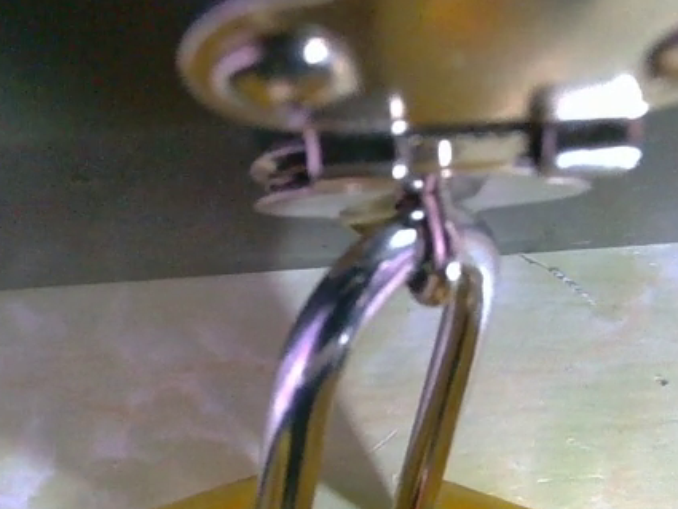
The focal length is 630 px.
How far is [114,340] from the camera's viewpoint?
0.326 ft

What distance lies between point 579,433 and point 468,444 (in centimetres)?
1.8

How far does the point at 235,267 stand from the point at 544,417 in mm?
54

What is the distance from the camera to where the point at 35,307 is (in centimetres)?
10.0

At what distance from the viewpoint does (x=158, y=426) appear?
97 millimetres

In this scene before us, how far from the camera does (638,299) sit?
100mm

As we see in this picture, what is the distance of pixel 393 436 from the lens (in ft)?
0.318

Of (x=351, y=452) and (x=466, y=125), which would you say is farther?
(x=351, y=452)

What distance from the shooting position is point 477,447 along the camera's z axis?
96 millimetres

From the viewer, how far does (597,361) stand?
0.323 ft

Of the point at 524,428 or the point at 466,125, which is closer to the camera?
the point at 466,125

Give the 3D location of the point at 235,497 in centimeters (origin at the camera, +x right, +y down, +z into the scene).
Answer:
(-1.4, 3.2, 8.1)

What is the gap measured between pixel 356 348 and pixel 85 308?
44 mm

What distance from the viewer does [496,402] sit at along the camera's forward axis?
98 millimetres

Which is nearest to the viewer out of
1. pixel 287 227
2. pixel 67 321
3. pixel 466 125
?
pixel 466 125

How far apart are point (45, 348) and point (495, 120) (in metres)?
0.080

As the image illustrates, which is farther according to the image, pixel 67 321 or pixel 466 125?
pixel 67 321

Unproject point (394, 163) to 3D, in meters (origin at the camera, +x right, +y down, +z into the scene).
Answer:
(0.005, -0.008, 0.055)

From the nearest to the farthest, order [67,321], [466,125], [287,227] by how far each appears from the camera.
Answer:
[466,125]
[287,227]
[67,321]

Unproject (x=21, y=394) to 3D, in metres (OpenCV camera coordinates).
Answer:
(-0.050, 0.022, 0.098)

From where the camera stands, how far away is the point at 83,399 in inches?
3.85
